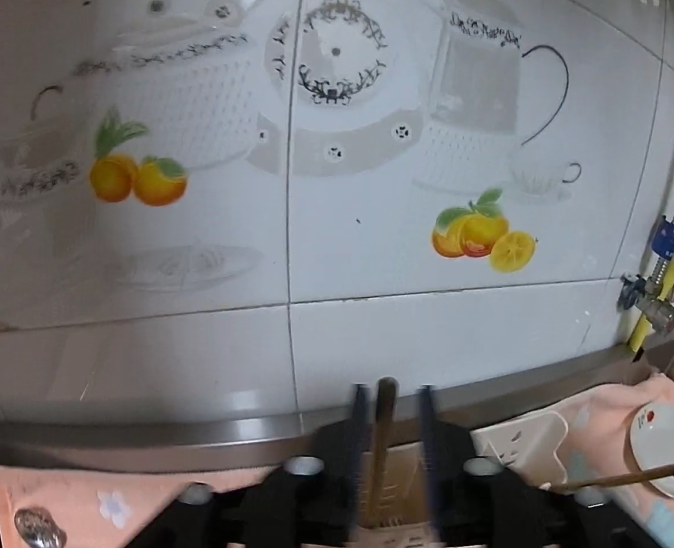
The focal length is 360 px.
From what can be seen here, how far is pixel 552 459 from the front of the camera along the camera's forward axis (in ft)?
0.822

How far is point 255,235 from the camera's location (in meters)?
0.222

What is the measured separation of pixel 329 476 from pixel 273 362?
0.665ft

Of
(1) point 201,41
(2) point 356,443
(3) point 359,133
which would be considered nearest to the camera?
(2) point 356,443

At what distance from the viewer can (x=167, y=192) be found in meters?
0.197

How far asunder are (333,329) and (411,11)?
0.224 metres

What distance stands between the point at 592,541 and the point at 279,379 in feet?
0.852

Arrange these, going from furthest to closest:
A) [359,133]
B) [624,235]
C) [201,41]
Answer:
1. [624,235]
2. [359,133]
3. [201,41]

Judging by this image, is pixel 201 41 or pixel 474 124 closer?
pixel 201 41

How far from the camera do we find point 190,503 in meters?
0.063

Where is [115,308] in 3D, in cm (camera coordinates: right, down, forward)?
(-15.8, 2.0, 22.1)

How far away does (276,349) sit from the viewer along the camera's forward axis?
26.5 centimetres

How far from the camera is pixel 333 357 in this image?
0.921 ft

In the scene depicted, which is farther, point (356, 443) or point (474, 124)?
point (474, 124)

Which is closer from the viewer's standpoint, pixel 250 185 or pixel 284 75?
pixel 284 75

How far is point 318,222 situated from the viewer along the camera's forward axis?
227 mm

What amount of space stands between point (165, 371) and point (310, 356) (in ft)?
0.387

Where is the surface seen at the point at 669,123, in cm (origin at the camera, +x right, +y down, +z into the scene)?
(33.2, -17.2, 23.0)

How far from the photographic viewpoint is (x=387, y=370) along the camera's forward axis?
0.300m

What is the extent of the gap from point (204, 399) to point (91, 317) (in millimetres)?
114

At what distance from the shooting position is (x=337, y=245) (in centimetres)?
23.7

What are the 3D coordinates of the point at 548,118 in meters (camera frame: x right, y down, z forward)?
(0.151, -0.120, 0.217)

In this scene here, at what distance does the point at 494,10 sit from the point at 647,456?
0.545 metres
